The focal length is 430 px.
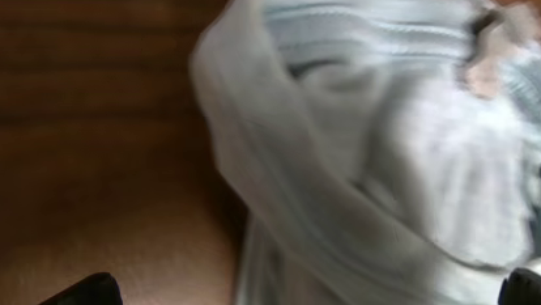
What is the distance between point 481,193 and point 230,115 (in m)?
0.121

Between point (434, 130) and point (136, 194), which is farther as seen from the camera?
point (434, 130)

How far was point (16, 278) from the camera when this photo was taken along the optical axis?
12.0 cm

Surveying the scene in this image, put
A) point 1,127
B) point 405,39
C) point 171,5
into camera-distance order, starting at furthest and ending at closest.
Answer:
point 405,39, point 171,5, point 1,127

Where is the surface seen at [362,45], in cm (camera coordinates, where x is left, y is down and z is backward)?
(-3.7, -4.3, -16.6)

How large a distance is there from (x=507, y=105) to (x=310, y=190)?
121 millimetres

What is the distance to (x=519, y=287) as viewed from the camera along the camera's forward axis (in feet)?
0.278

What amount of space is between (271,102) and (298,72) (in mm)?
24

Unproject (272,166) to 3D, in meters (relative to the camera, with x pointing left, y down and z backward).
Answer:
(-0.001, 0.005, -0.141)

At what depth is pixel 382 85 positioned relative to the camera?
0.550ft

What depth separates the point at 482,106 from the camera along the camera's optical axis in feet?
0.620

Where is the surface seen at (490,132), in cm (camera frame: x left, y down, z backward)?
(-10.4, -0.9, -19.0)

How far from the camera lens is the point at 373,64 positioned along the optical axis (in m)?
0.168

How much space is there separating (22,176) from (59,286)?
0.032 m

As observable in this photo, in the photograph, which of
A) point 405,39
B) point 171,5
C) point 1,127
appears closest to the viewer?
point 1,127

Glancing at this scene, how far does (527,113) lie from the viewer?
0.663 ft

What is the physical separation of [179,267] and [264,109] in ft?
0.187

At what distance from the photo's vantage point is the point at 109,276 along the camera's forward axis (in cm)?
9.7

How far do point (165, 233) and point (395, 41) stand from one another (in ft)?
0.383

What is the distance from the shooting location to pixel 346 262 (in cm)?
14.6

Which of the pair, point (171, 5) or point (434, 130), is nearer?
point (171, 5)

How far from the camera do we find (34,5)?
12.5cm
